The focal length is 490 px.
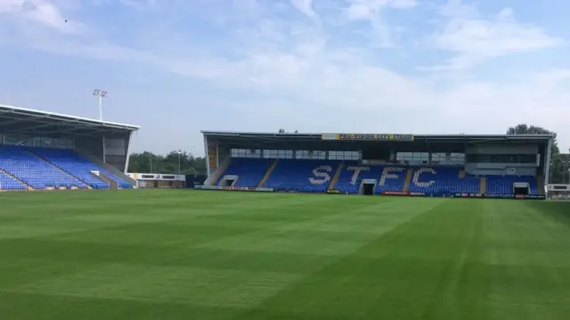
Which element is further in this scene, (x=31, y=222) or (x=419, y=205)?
(x=419, y=205)

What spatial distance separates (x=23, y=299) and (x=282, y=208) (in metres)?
22.9

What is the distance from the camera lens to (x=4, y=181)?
50312mm

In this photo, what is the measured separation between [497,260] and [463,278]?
286 cm

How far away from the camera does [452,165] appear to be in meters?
68.3

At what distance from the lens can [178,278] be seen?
9.70 metres

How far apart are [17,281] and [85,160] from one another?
61023 mm

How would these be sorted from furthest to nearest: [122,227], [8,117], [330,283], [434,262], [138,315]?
[8,117] → [122,227] → [434,262] → [330,283] → [138,315]

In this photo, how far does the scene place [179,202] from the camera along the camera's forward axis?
34.3 m

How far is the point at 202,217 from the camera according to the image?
23.6m

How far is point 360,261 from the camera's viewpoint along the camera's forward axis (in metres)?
11.9

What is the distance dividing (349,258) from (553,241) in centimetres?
856

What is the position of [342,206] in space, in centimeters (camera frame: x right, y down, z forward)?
(395, 318, 3372)

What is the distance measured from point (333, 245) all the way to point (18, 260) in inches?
325

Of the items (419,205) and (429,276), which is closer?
(429,276)

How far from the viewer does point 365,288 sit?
29.7ft

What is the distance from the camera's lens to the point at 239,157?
76.5 meters

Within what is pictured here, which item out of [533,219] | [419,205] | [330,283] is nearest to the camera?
[330,283]

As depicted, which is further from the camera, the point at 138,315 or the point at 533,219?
the point at 533,219

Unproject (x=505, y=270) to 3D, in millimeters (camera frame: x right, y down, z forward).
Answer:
(4998, 2504, 11125)

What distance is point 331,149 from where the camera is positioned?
73625 millimetres

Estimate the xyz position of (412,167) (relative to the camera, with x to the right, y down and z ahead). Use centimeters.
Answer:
(1812, 101, 6956)

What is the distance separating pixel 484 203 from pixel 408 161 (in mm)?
28593
